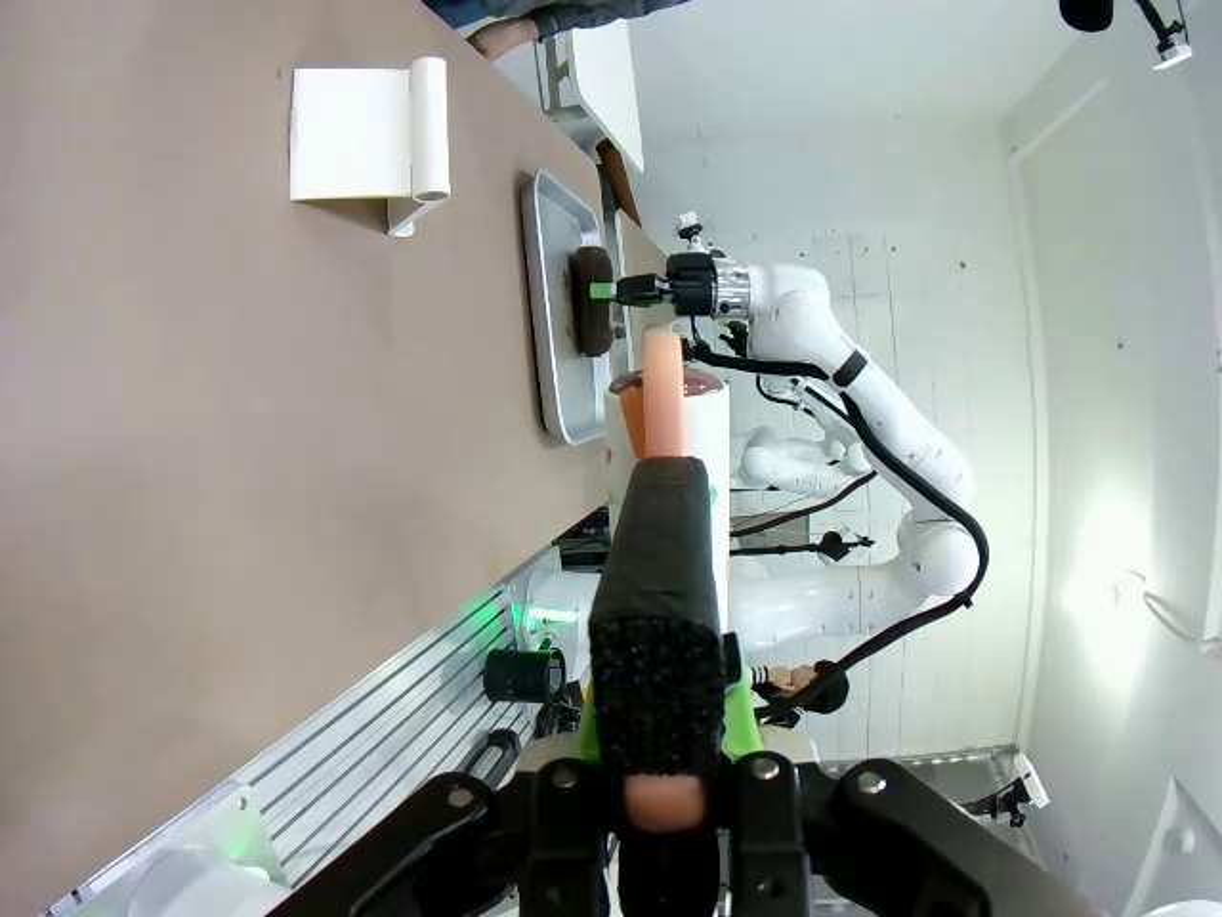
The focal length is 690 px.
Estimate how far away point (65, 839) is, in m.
0.208
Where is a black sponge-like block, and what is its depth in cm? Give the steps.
Location: (592, 262)
Opposite edges: (590, 247), (590, 356)
Size in pixels = 356 - 247 = 109 px
Physical size ≈ 16.3 cm
Depth = focal length · physical size / size in pixels = 690 · 16.3 / 109 = 103.2 cm
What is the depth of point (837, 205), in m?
3.499
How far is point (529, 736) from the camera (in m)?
1.029
